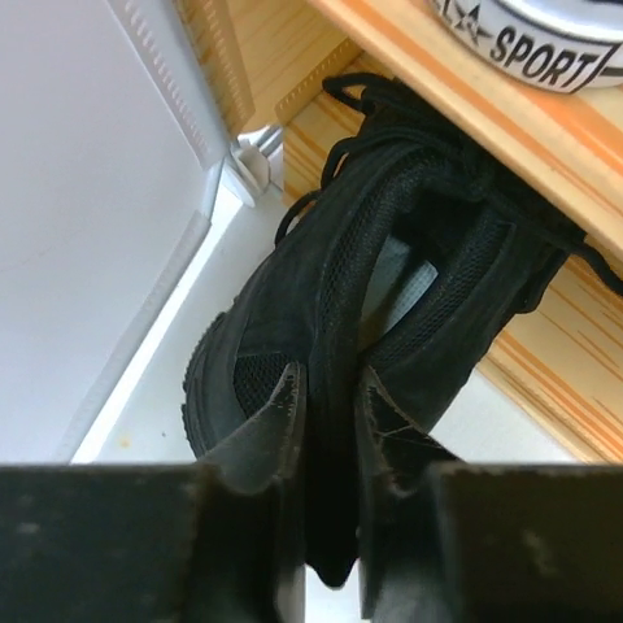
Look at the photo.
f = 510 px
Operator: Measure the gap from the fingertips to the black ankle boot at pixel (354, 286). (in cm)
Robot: 3.0
